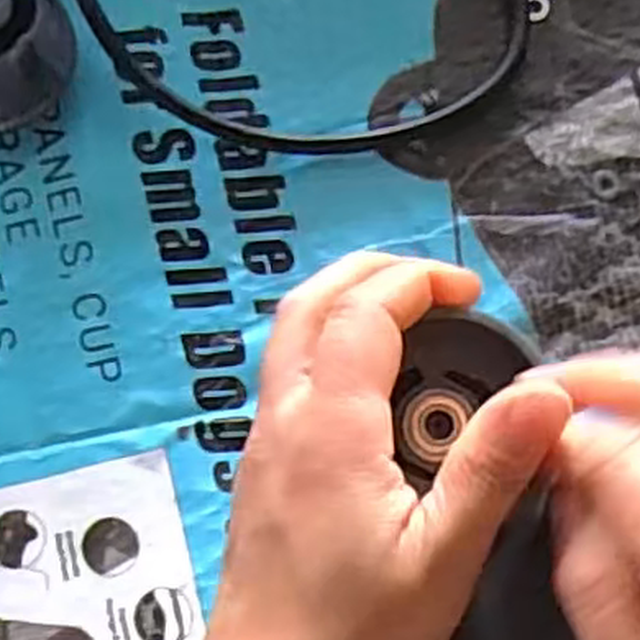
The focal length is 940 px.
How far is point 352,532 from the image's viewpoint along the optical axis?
0.23 m

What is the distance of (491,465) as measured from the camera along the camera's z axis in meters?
0.23

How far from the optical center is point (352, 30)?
35.2 centimetres

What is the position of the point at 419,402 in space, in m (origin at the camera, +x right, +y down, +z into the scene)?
(0.029, 0.025, 0.276)

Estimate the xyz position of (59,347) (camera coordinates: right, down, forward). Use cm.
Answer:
(-9.1, 1.0, 32.2)

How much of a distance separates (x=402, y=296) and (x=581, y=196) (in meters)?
0.12

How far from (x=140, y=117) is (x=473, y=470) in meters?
0.18

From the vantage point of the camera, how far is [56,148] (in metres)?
0.34

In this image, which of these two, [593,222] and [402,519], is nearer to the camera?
[402,519]

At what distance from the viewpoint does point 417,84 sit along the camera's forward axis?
1.138 ft

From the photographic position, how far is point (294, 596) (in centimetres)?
23.4

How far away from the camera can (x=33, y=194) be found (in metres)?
0.33

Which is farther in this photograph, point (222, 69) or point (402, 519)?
point (222, 69)

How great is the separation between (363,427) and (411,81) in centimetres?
15.6

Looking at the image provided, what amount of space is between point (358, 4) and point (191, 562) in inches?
8.17

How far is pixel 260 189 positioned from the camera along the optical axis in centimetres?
33.7

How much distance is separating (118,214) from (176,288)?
0.110 feet

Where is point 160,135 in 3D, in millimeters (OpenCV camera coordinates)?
(-57, -65, 340)

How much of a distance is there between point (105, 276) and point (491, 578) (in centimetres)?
16.6

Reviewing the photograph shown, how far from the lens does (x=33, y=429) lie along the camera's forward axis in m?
0.32
